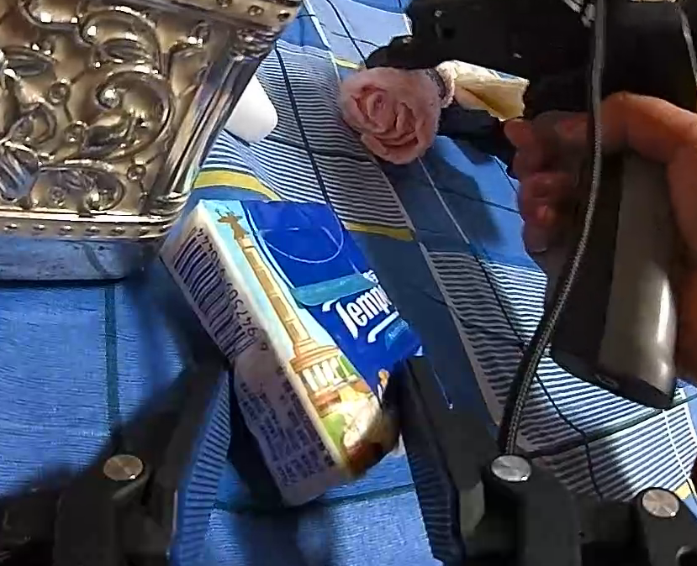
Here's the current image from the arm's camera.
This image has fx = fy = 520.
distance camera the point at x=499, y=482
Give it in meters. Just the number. 0.079
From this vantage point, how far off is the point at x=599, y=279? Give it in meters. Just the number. 0.141
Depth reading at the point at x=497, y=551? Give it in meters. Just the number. 0.069
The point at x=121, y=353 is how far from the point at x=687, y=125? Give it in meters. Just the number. 0.178
